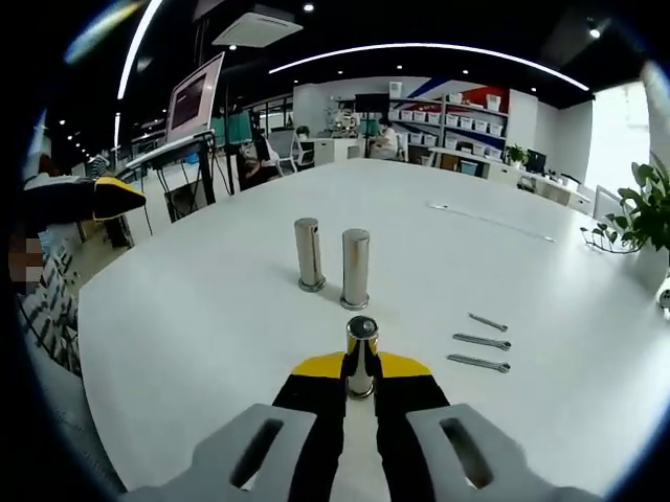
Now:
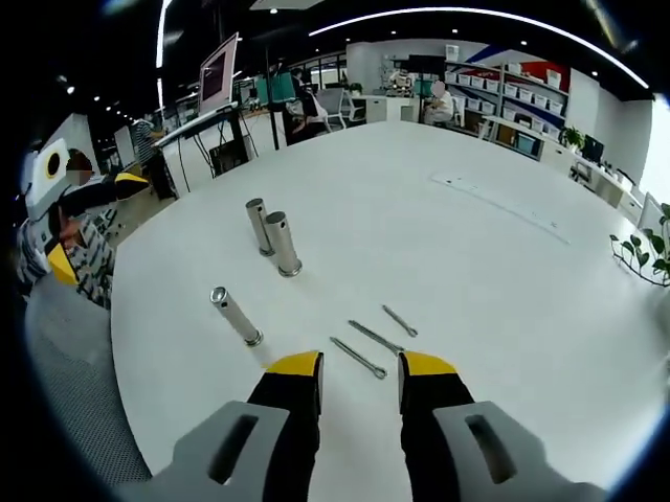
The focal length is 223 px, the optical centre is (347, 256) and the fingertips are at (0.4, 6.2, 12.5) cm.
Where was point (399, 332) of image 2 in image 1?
[493, 331]
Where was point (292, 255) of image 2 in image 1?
[364, 281]
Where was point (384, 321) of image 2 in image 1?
[477, 326]
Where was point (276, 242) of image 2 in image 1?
[354, 264]
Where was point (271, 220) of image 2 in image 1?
[352, 237]
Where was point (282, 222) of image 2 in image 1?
[366, 238]
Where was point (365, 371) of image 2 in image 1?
[491, 371]
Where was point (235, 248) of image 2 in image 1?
[266, 285]
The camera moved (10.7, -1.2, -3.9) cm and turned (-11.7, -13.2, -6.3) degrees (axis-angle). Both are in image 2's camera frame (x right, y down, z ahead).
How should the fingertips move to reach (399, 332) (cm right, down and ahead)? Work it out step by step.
Same point in image 1: (493, 331)
Lens distortion: too large to triangulate
Depth ≈ 16.9 cm
Right of the camera ≈ 4.2 cm
Down from the camera ≈ 6.2 cm
From the fingertips = (right, down, depth) - fingertips = (4.2, 6.2, 16.9) - (0.4, 6.2, 12.5) = (3.8, 0.0, 4.4) cm
Would the fingertips close on that exact spot? no
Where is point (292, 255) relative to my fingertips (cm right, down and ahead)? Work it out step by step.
Same point in image 1: (364, 281)
Lens distortion: small
Corrected for the turn = (364, 281) rotated by (11.7, 13.2, 6.3) degrees = (417, 240)
Disparity in x = 417 - 292 = 125 px
Pixels from centre = 417 - 347 = 70 px
Depth = (focal length * move right - pixels from centre * move ahead) / disparity = (223 * 10.7 - 70 * (-3.9)) / 125 = (2386.1 - (-273)) / 125 = 2659.1 / 125 = 21.3 cm
Right of the camera ≈ -5.4 cm
Down from the camera ≈ 0.0 cm
From the fingertips = (right, down, depth) - fingertips = (-5.4, 0.0, 21.3) - (0.4, 6.2, 12.5) = (-5.8, -6.2, 8.8) cm
Would the fingertips close on that exact spot? no
